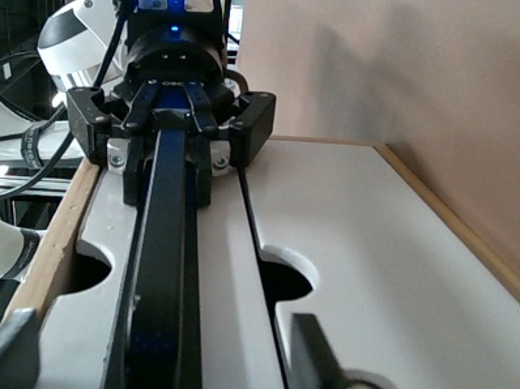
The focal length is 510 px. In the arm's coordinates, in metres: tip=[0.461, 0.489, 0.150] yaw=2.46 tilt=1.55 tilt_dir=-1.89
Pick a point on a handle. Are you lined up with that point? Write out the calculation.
Handle: at (161, 276)
Where the gripper would land if lowered straight down: (167, 329)
Offset right in the image ≈ 0.028 m
Offset up in the image ≈ -0.007 m, after correcting for the viewing angle (in raw pixels, the point is above the landing spot)
Image right, in the arm's axes = (cos(yaw), sin(yaw)) = (cos(2.46), sin(2.46)) = (-0.777, 0.630)
Image up, in the arm's axes = (-sin(yaw), cos(yaw)) = (-0.630, -0.777)
Move = offset right × image right + offset up × image up = 0.028 × (-0.777, 0.630) + (-0.007) × (-0.630, -0.777) = (-0.017, 0.023) m
Goal = tip + move = (0.461, 0.489) + (-0.017, 0.023) = (0.444, 0.512) m
Distance to move = √((-0.017)² + 0.023²) = 0.029 m
Lined up (within 0.02 m)? 0.029 ≥ 0.02, so no
